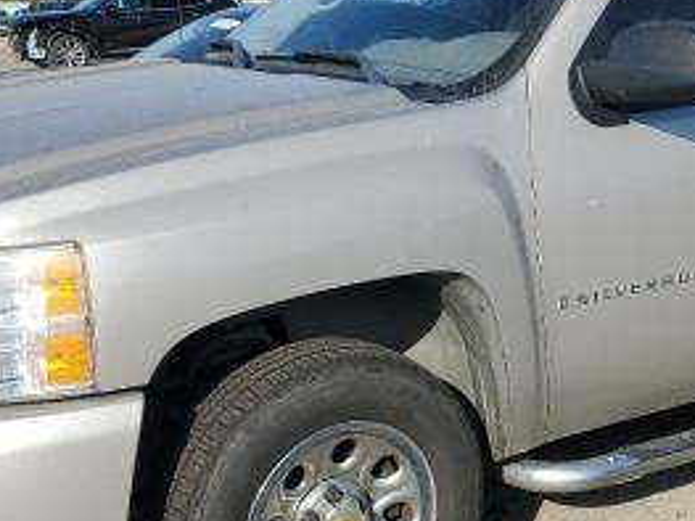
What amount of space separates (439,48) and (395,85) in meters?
0.24

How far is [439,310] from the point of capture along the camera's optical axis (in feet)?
12.0

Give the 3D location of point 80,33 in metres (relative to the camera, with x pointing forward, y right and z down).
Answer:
(26.05, -4.87, -4.20)

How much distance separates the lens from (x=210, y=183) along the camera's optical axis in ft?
10.1

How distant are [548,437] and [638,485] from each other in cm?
97

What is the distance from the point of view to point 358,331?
3.68 m

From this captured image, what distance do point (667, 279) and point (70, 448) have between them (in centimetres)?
164

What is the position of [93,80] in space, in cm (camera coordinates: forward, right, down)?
(423, -75, -54)

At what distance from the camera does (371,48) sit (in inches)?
157

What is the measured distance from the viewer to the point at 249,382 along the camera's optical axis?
3233 millimetres

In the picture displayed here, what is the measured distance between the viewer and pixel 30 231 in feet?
9.62

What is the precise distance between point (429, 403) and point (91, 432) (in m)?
0.83

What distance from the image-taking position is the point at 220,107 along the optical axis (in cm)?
356

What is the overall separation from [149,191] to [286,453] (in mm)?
679

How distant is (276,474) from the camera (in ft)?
10.5

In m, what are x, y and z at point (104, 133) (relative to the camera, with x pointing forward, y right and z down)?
(3.39, -0.58, -0.31)

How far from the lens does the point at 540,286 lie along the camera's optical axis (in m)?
3.45
